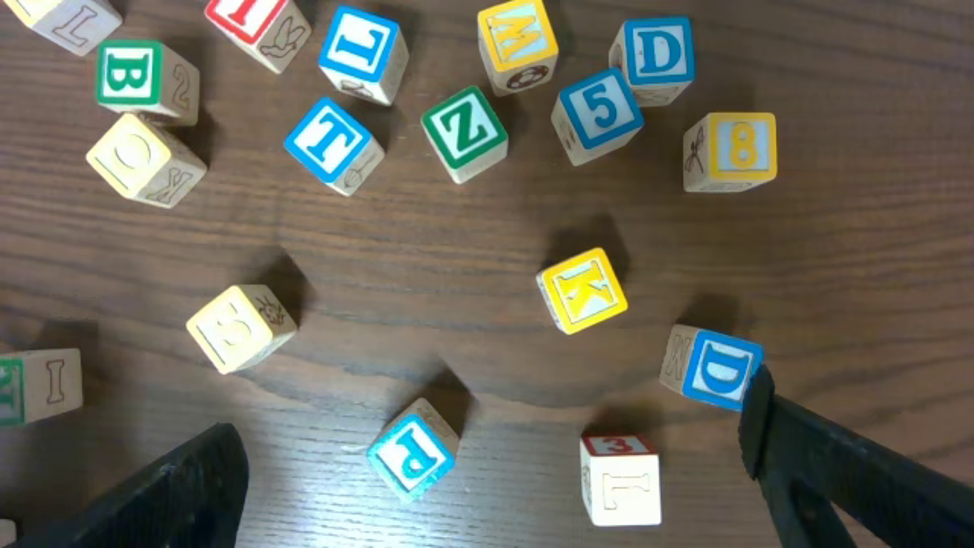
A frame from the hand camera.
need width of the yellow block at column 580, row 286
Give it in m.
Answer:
0.032
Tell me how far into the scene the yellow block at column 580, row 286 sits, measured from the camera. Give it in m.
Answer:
0.217
